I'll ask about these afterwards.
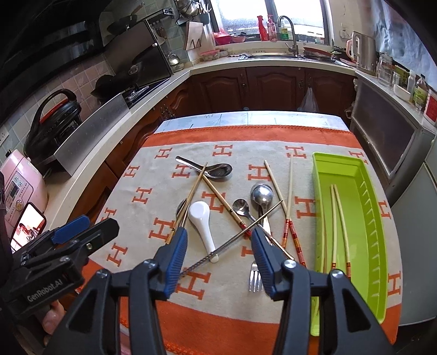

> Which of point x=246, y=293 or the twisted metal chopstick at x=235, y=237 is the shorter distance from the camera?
point x=246, y=293
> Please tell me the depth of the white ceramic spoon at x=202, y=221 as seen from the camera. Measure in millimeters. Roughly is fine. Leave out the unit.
269
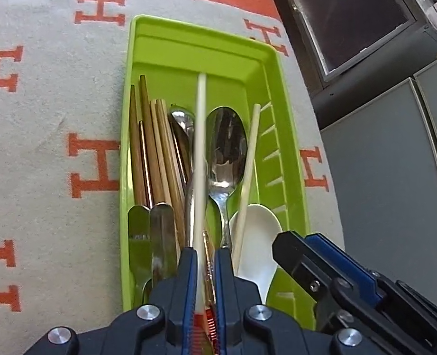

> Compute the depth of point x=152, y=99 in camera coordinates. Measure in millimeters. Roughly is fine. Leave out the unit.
208
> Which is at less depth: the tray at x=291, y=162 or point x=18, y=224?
point x=18, y=224
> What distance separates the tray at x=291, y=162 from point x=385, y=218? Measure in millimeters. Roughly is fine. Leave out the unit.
487
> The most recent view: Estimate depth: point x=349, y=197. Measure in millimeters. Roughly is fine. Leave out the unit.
650
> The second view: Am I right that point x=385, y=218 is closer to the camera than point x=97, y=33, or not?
No
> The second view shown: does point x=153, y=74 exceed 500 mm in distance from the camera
No
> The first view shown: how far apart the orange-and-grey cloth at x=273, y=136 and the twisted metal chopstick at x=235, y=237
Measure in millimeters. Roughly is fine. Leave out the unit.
282
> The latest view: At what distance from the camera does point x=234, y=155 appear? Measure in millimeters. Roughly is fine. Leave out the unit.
200
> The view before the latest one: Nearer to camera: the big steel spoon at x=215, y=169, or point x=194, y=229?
point x=194, y=229
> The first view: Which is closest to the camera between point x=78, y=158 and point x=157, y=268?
point x=157, y=268
